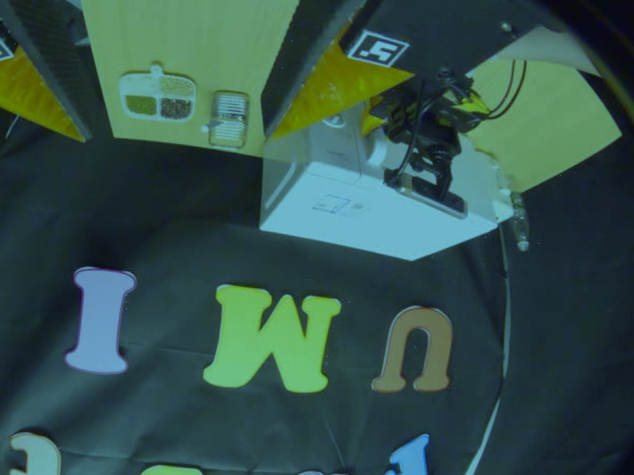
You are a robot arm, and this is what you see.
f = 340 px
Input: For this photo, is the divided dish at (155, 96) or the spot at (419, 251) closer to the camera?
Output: Closer: the divided dish at (155, 96)
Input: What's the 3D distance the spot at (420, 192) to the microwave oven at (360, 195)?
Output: About 16.0 centimetres.
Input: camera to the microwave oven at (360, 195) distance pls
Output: 55.6 centimetres.
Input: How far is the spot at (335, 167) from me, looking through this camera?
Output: I'd estimate 48.2 centimetres.
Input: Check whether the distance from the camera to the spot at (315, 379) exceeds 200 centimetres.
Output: no
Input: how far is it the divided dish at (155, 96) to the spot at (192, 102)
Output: Roughly 8.1 centimetres in a straight line.
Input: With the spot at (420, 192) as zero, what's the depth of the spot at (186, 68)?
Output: About 11.2 centimetres.
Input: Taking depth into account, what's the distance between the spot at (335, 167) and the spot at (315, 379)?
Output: Estimated: 69.6 centimetres.
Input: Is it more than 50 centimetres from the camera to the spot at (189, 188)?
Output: yes
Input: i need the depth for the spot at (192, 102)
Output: The camera is 61.4 centimetres from the spot at (192, 102).
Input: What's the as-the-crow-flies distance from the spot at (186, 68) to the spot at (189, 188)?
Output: ~42.0 centimetres
